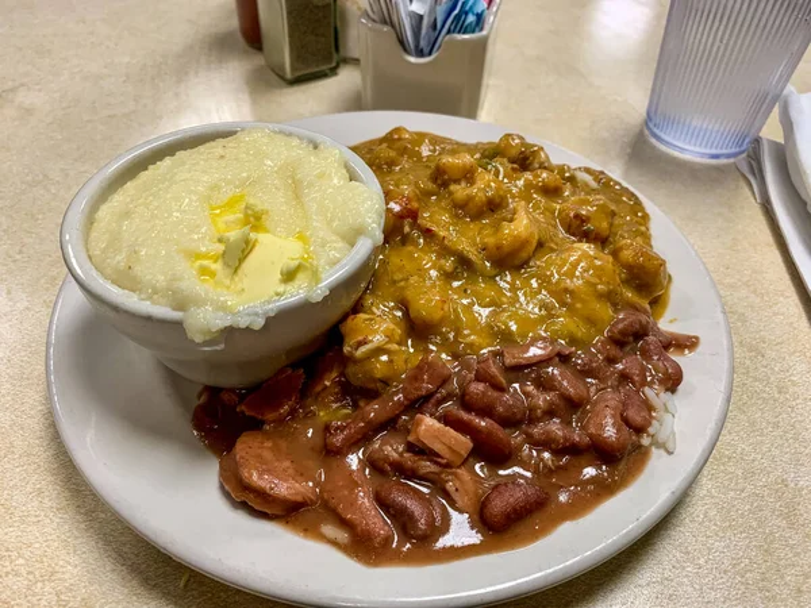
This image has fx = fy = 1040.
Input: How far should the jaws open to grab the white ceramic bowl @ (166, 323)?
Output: approximately 10.2 centimetres
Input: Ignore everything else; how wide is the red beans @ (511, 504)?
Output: approximately 1.3 centimetres
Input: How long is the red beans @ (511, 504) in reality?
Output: approximately 2.2 centimetres
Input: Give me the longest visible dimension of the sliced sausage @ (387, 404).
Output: approximately 5.2 centimetres
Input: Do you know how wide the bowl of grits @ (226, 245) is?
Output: approximately 11.2 centimetres
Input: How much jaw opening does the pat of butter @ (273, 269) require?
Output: approximately 3.0 centimetres
